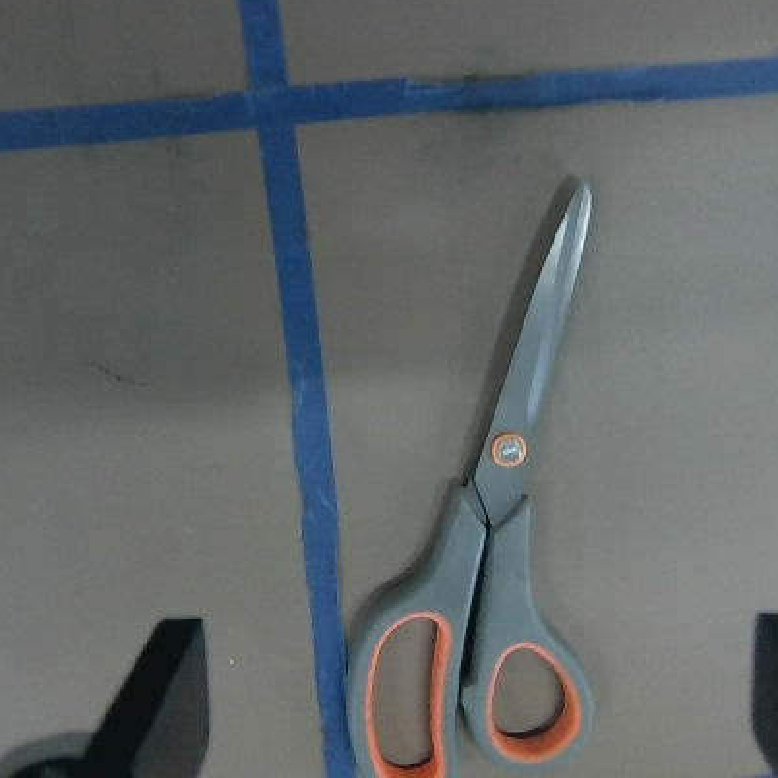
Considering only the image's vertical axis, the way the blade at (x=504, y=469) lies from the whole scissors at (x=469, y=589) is up.
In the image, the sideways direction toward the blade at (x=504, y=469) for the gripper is right.
